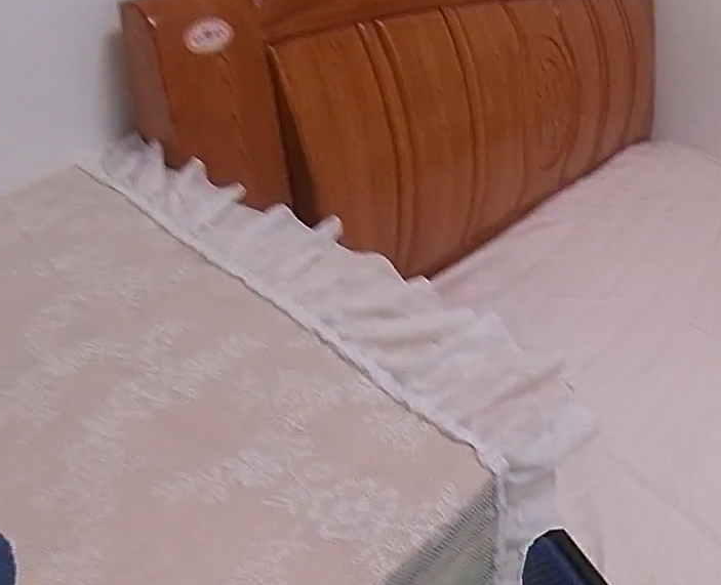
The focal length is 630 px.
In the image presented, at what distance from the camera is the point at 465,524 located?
34.7cm

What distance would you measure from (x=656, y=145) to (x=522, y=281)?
0.889m

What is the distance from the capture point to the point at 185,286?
49.6 cm

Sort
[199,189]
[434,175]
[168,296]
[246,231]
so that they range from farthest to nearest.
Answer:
1. [434,175]
2. [199,189]
3. [246,231]
4. [168,296]

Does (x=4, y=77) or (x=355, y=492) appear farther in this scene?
(x=4, y=77)

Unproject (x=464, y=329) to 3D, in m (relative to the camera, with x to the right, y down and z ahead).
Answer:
(0.071, 0.024, 0.427)

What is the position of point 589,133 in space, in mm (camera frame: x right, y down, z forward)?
(503, -352, 1287)

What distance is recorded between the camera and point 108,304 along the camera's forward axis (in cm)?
47.8

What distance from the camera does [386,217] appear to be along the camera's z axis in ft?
2.830

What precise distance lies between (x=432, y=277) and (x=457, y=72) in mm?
340

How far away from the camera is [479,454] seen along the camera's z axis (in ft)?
1.210

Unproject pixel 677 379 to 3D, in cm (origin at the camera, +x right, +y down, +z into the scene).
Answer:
(49.5, 11.9, 88.6)

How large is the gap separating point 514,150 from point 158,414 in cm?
85.2

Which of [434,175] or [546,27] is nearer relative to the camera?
[434,175]

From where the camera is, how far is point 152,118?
0.651m

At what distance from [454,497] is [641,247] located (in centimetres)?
99.2

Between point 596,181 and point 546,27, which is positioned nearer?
point 546,27

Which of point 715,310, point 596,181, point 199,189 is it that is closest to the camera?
point 199,189

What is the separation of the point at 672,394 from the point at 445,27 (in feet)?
2.069

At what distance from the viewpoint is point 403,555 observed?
31.4cm

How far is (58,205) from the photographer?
1.981ft

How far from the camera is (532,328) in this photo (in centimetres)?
94.7

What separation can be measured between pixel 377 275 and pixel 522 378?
14.7 cm
